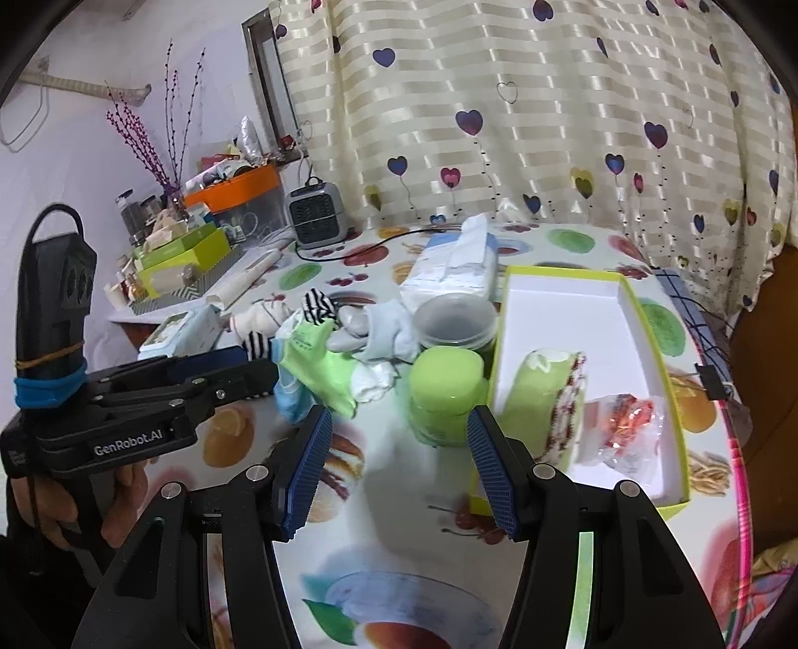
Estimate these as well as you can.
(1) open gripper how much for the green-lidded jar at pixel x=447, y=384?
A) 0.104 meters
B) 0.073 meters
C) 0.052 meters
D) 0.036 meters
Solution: C) 0.052 meters
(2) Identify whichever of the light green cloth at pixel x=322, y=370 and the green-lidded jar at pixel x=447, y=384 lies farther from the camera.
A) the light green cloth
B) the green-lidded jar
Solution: A) the light green cloth
